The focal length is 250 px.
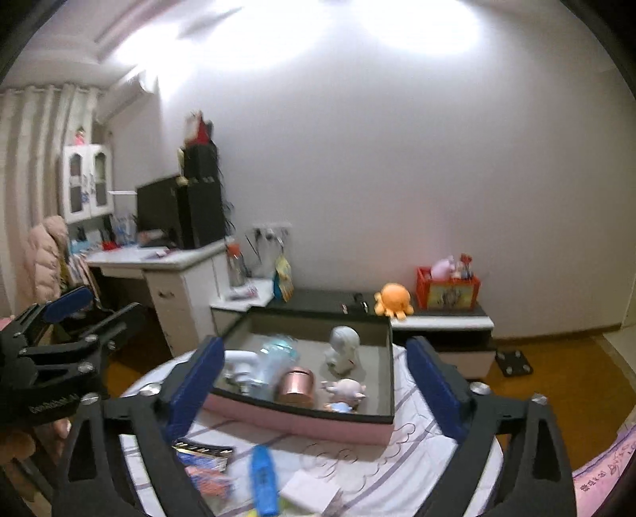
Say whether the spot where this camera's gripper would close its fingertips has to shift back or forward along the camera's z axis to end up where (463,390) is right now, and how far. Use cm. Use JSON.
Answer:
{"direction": "back", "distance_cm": 5.9}

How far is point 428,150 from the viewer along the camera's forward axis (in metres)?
1.085

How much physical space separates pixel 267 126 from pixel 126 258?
1.158 m

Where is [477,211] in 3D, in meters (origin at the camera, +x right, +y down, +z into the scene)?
(0.922, -0.343, 1.118)

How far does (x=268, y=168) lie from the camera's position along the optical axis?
1.310 m

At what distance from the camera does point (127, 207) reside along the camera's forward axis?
66.37 inches

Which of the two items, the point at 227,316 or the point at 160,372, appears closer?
the point at 160,372

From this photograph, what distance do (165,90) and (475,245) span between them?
8.042 feet

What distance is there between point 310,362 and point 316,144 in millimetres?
1179

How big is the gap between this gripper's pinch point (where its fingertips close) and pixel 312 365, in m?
0.281

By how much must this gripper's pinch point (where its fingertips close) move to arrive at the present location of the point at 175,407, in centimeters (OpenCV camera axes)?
(-4.8, 1.0, -6.4)

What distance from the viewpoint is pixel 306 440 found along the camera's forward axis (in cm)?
24.7

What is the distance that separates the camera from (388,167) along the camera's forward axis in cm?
116.9

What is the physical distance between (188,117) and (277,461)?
61.60 inches

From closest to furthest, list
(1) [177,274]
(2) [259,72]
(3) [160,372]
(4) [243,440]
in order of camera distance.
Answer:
(4) [243,440]
(3) [160,372]
(1) [177,274]
(2) [259,72]

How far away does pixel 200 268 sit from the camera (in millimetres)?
1150

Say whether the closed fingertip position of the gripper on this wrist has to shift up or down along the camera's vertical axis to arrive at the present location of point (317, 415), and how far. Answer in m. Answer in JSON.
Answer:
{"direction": "down", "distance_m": 0.120}

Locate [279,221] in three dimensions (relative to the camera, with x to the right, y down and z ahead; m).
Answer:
(-0.195, -0.297, 1.397)

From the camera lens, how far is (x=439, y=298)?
110.9cm

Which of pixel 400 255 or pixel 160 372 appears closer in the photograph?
pixel 160 372

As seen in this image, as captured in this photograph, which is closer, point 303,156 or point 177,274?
point 177,274

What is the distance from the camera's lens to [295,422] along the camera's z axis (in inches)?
9.73

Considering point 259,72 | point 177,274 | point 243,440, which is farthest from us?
point 259,72

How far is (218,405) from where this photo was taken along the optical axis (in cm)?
27.5

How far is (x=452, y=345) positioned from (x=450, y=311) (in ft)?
0.588

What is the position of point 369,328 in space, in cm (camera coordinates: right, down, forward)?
(10.3, 10.2, 43.4)

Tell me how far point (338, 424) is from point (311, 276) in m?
1.237
